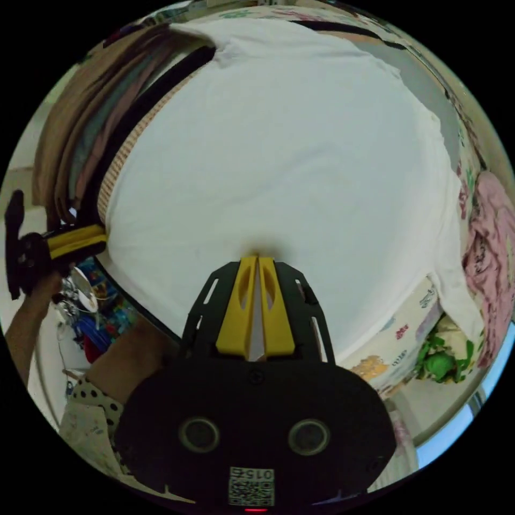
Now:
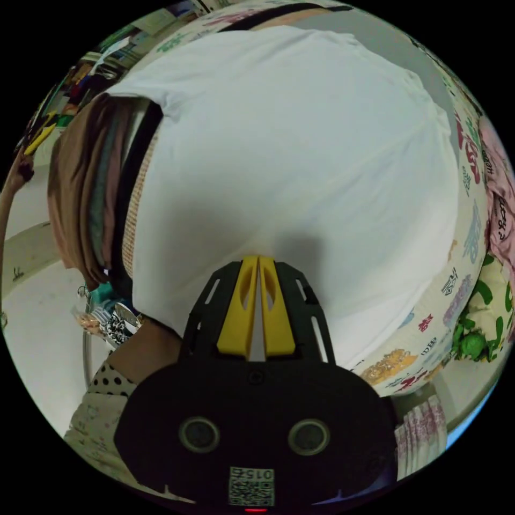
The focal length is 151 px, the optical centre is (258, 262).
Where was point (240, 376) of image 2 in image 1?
on the gripper
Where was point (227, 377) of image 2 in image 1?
on the gripper
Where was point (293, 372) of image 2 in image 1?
on the gripper
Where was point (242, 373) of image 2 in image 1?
on the gripper
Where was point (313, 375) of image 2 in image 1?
on the gripper
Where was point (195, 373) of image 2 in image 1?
on the gripper
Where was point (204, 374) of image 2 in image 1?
on the gripper
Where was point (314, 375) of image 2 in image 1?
on the gripper
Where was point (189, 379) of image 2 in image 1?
on the gripper
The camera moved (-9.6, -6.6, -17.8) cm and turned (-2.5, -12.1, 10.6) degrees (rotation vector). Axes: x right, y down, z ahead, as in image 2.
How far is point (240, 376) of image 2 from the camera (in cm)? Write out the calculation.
Match in image 1: it moves with the camera, so can't triangulate
Depth by eye ≈ 4.5 cm
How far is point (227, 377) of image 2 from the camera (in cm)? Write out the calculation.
Match in image 1: it moves with the camera, so can't triangulate
Depth by eye ≈ 4.5 cm
